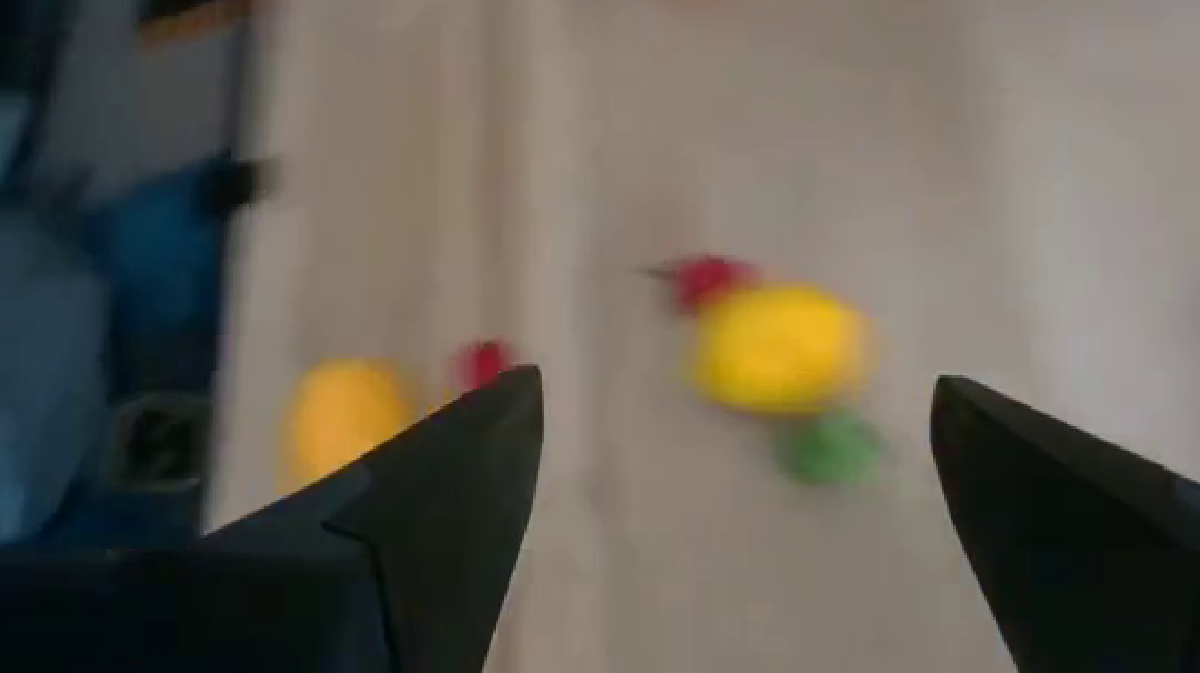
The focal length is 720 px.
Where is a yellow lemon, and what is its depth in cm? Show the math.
Location: (781, 340)
Endpoints: (696, 349), (863, 349)
Apparent size = 863 − 696 = 167 px
Actual size ≈ 6.4 cm
Distance = focal length × actual size ÷ apparent size = 720 × 6.4 ÷ 167 = 27.6 cm
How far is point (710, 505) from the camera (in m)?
0.309
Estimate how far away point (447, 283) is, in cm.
37.9
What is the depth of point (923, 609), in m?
0.275
